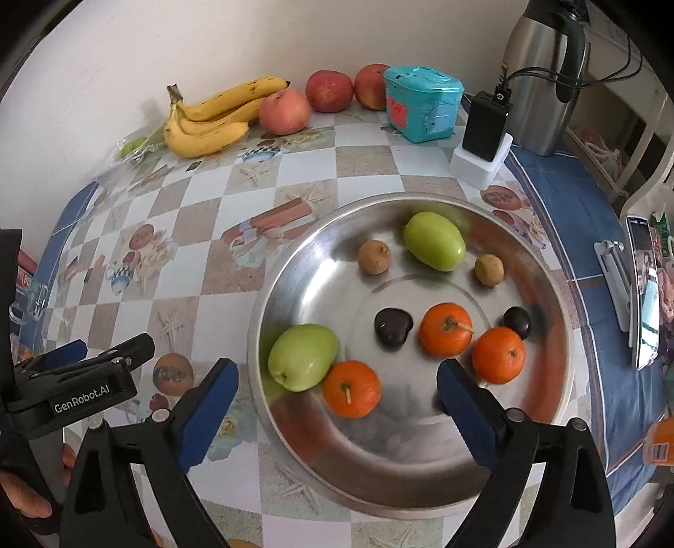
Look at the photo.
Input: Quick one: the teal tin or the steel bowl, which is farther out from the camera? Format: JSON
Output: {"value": "teal tin"}
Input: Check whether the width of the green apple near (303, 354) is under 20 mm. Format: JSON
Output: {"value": false}
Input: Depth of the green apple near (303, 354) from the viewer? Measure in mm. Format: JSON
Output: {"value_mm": 145}
